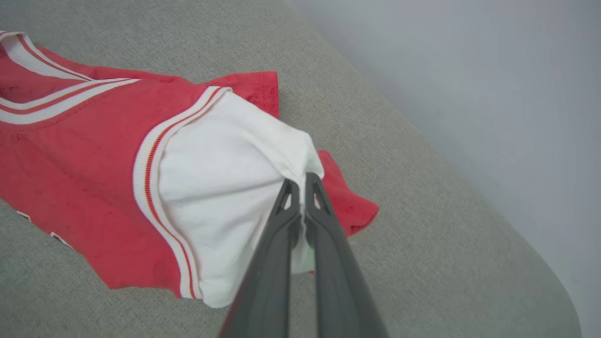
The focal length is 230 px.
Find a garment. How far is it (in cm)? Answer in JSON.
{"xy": [92, 119], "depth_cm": 15.0}
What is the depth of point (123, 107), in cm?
15.4
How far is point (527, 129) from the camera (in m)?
0.336
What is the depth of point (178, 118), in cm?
14.1
